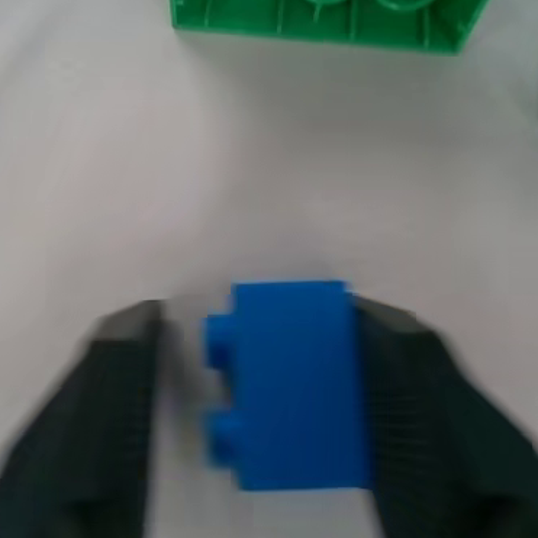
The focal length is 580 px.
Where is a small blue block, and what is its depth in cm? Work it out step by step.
Position in the image: (293, 429)
Edge pixels: (281, 283), (289, 489)
Size in the image = √((289 − 281)² + (489 − 283)²) = 206 px
Real size ≈ 3.1 cm
Depth = focal length × real size ÷ size in the image = 580 × 3.1 ÷ 206 = 8.7 cm
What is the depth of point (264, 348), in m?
0.087
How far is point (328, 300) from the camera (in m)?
0.090
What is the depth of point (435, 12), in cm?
11.9
